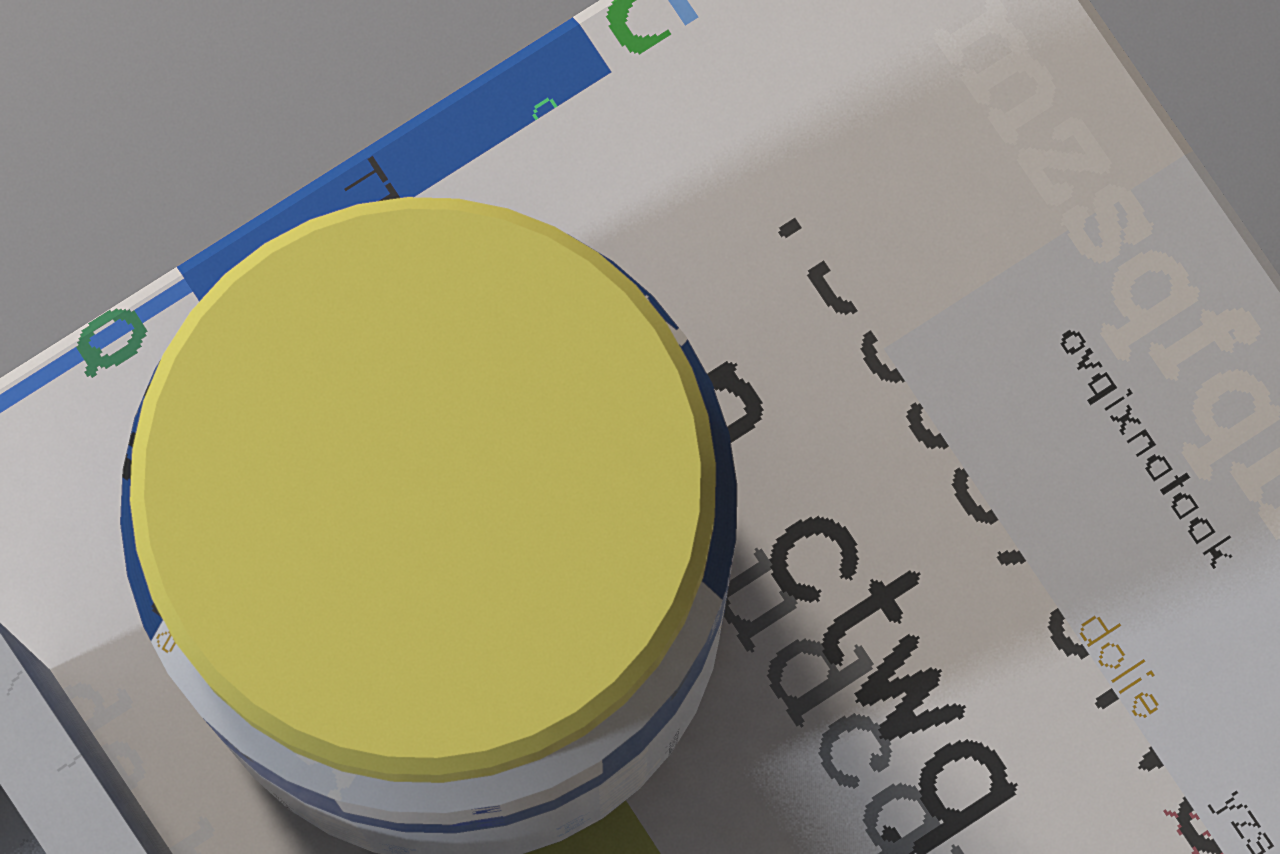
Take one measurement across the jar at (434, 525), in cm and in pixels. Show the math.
Physical size ~ 8.2 cm
Edge pixels: (120, 525), (736, 525)
Size in the image = 736 - 120 = 616 px
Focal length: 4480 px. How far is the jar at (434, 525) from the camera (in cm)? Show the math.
Distance = focal length * physical size / size in the image = 4480 * 8.2 / 616 = 59.6 cm
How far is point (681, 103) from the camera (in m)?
0.704
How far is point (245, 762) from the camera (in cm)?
62.9
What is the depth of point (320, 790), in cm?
59.2
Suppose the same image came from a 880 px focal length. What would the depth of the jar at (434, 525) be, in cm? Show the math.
Distance = focal length * physical size / size in the image = 880 * 8.2 / 616 = 11.7 cm
